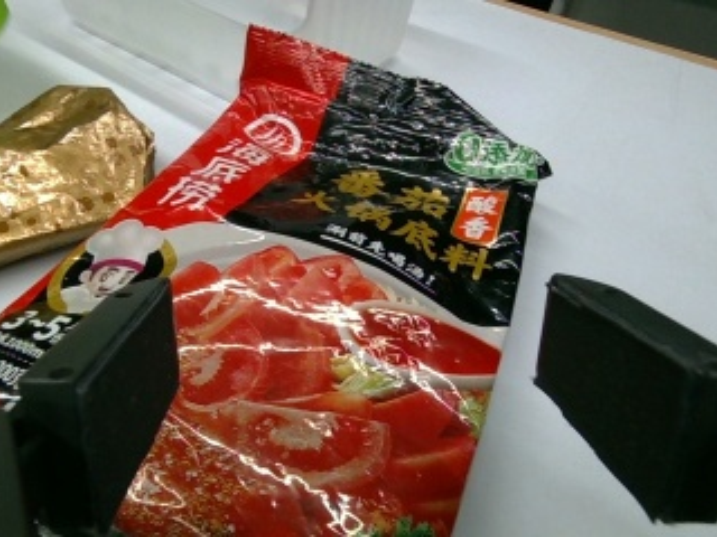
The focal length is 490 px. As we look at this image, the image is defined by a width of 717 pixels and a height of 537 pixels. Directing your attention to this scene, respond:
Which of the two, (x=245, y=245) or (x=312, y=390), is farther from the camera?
(x=245, y=245)

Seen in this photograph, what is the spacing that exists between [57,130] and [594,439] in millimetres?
214

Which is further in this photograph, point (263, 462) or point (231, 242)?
point (231, 242)

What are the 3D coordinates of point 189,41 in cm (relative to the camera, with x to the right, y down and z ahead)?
(-9.6, -12.9, 26.7)

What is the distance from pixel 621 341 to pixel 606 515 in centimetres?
9.8

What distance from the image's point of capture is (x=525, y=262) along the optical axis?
8.53 inches

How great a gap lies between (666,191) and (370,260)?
189mm

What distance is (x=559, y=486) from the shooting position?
152 mm

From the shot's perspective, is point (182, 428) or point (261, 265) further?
point (261, 265)

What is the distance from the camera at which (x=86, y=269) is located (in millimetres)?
144

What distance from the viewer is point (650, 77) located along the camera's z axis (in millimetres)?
355

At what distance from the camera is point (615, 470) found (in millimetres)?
80

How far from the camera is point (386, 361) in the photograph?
136mm

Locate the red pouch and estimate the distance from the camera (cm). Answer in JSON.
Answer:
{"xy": [334, 278], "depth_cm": 14.9}

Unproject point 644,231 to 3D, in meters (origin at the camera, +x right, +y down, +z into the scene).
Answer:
(0.133, -0.017, 0.239)

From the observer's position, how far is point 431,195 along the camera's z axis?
0.665 feet

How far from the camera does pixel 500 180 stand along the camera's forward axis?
208mm

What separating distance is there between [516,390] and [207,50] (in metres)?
0.232
